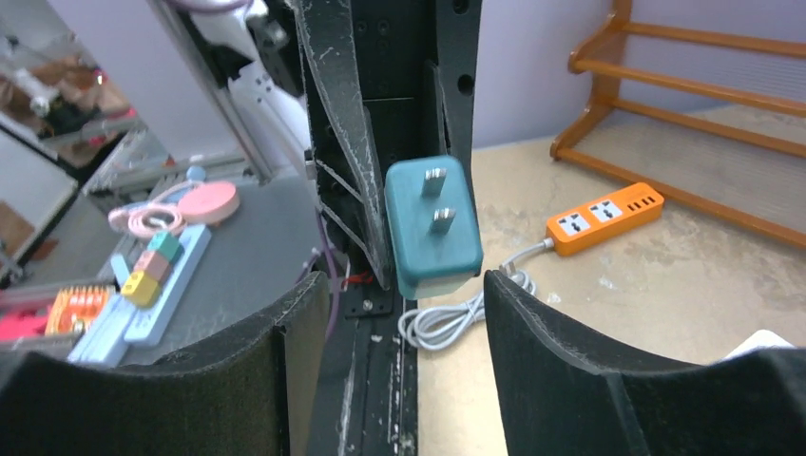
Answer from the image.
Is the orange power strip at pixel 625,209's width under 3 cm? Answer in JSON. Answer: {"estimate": false}
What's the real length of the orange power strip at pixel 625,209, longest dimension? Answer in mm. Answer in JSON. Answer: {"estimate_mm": 163}
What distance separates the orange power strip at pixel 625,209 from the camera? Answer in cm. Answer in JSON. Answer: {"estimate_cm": 56.0}
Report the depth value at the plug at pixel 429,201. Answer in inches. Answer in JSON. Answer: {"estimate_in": 5.3}
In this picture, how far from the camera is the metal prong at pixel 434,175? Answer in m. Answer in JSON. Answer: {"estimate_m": 0.131}
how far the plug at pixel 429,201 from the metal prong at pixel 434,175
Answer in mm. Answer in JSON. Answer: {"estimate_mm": 9}
